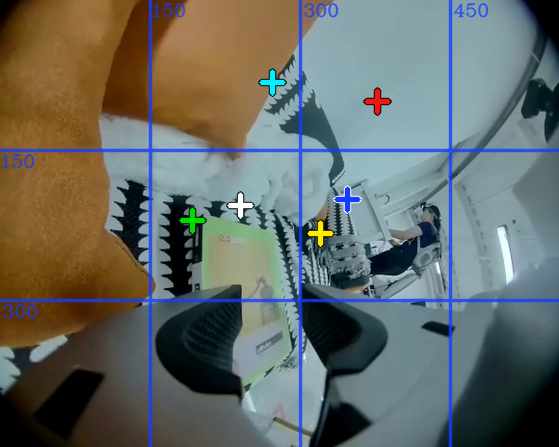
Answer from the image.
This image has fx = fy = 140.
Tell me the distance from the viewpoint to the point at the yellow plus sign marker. ~72.7 cm
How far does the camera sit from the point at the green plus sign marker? ~20.8 cm
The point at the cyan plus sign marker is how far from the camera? ~15.0 cm
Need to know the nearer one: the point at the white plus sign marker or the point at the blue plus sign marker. the point at the white plus sign marker
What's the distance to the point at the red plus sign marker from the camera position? ~42.4 cm
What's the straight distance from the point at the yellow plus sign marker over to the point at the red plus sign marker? ~66.0 cm
